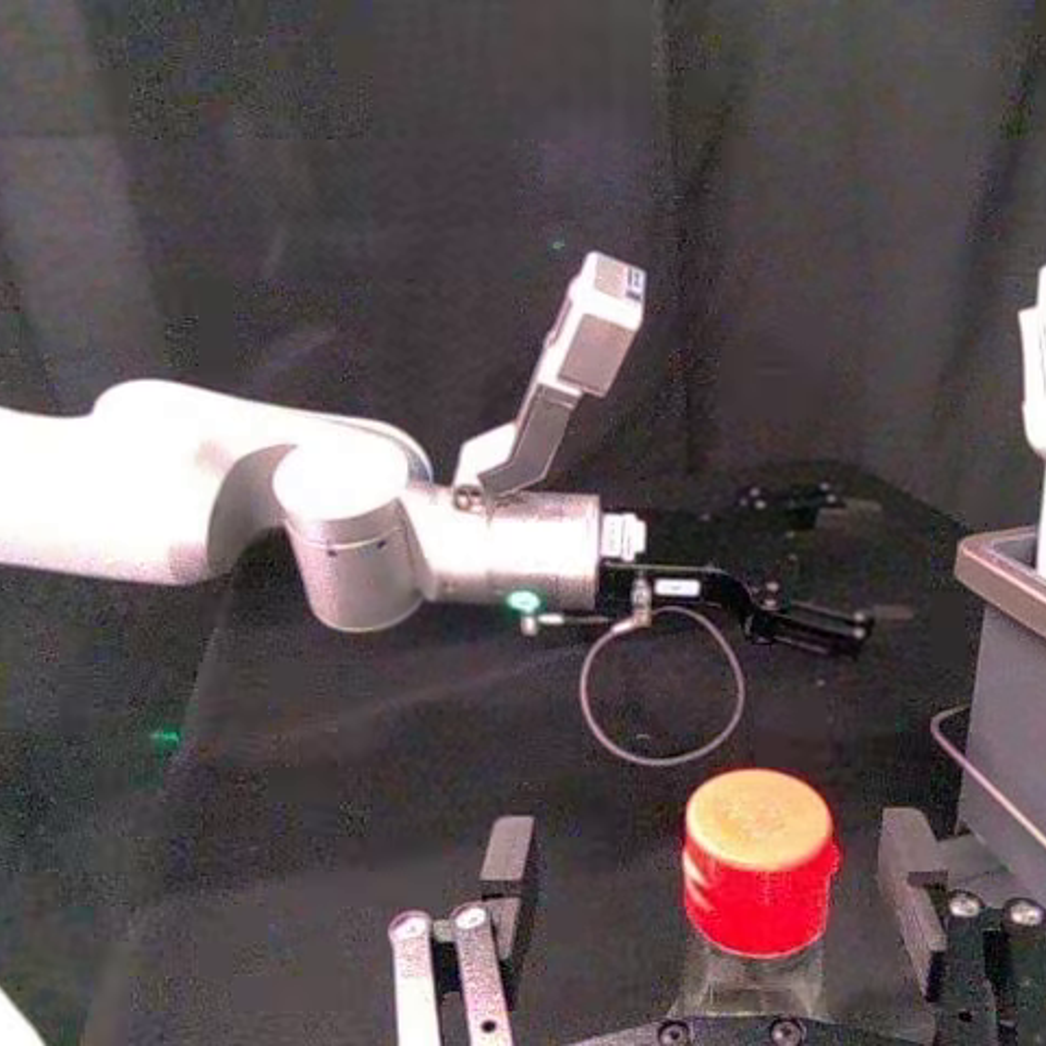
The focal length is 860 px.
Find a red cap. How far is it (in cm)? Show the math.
Location: (761, 859)
Endpoints: (760, 770), (760, 955)
Size in pixels = 955 − 770 = 185 px
Physical size ≈ 3.5 cm
Depth = focal length × physical size ÷ size in pixels = 860 × 3.5 ÷ 185 = 16.3 cm
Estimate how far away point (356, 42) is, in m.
0.65
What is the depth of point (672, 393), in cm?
81.5
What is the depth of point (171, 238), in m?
0.68
